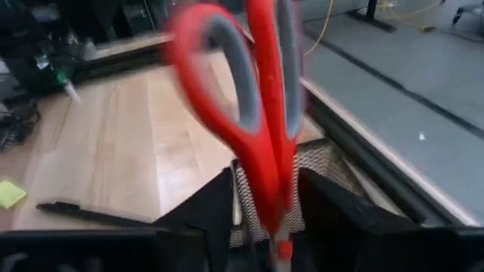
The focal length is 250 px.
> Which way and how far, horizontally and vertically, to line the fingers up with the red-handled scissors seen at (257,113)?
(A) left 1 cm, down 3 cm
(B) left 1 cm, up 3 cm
(B)
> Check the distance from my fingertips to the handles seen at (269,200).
2 cm
